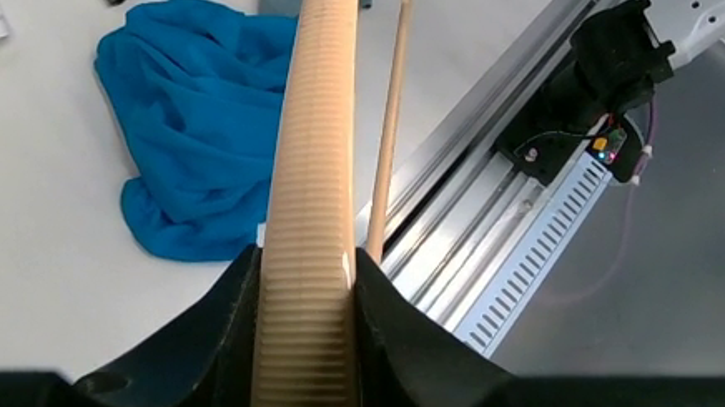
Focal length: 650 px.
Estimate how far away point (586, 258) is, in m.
0.637
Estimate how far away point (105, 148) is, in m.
0.565
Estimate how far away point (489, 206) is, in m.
0.633
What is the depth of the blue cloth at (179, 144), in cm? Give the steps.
Physical span ≈ 21.5 cm
Opposite edges: (161, 257), (203, 0)
Span in pixels = sqrt((203 - 161)^2 + (257 - 0)^2) = 260 px
Depth = focal length * physical span / span in pixels = 650 * 21.5 / 260 = 53.8 cm
